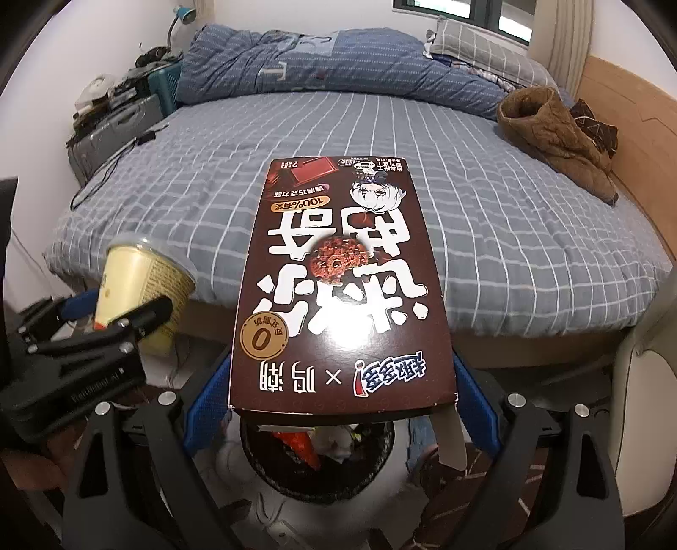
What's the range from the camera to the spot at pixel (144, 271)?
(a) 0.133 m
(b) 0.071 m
(a)
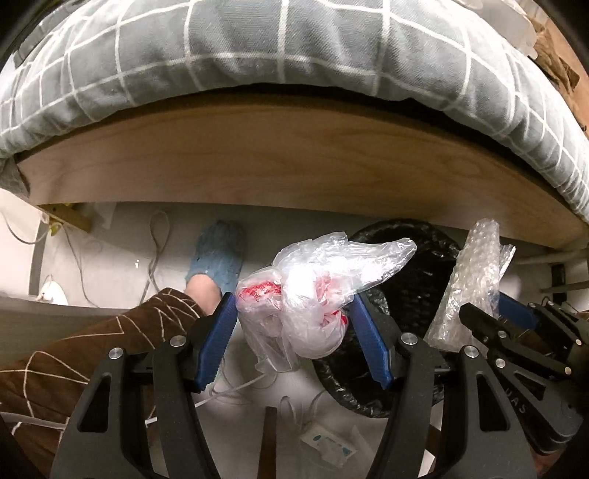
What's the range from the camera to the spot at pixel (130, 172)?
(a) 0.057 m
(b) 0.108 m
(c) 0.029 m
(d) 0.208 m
(d)
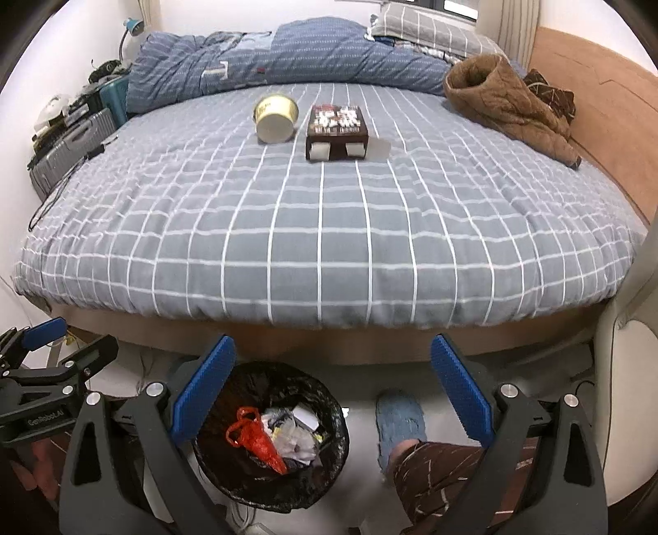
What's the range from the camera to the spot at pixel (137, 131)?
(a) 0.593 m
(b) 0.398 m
(a)
